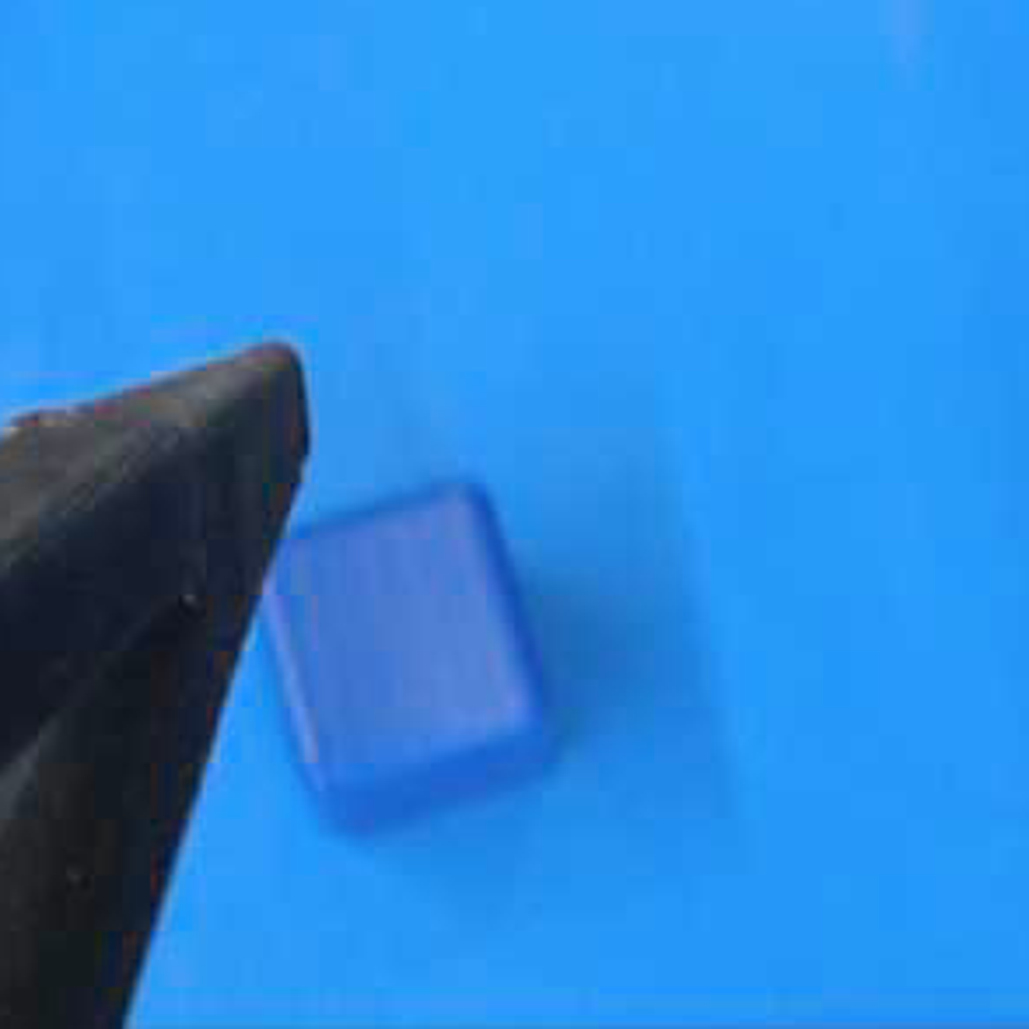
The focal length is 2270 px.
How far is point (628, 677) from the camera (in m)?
0.399
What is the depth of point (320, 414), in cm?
41.4
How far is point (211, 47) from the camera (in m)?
0.442
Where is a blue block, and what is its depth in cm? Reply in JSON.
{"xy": [404, 645], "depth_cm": 34.5}
